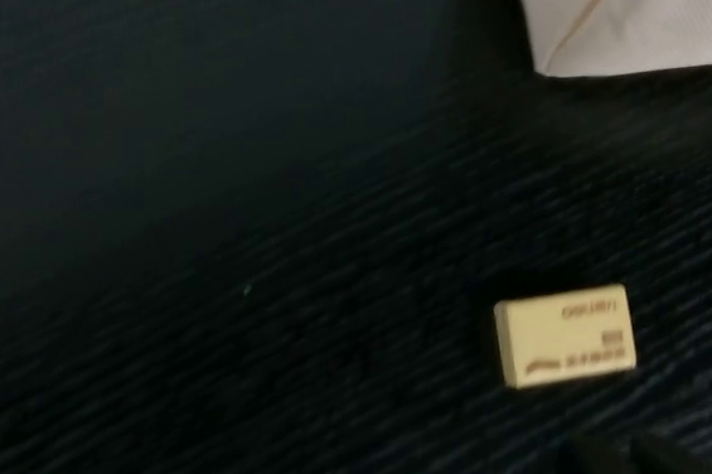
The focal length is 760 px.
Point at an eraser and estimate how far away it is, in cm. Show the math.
Location: (565, 334)
Endpoints: (498, 347), (631, 327)
Apparent span = √((631 - 498)² + (347 - 327)²) = 134 px
True span ≈ 3.5 cm
Distance from the camera = focal length · true span / apparent span = 760 · 3.5 / 134 = 19.9 cm
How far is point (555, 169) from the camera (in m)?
0.216
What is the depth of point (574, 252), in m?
0.215
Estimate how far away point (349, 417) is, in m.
0.208
